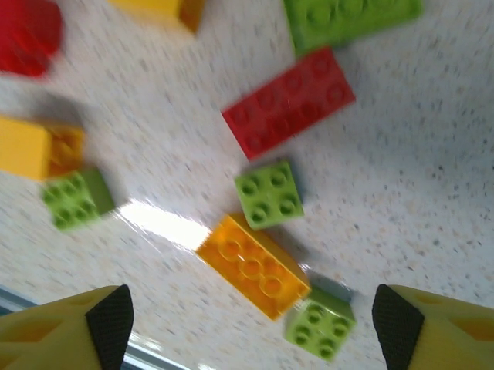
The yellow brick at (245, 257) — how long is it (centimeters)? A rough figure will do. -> 6 centimeters
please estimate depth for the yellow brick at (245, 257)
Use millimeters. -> 173 millimeters
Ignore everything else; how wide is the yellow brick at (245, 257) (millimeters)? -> 34 millimeters
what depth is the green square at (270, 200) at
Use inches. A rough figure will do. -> 6 inches
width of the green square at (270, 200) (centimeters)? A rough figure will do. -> 3 centimeters
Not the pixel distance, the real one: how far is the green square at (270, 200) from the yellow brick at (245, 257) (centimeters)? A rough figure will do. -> 4 centimeters
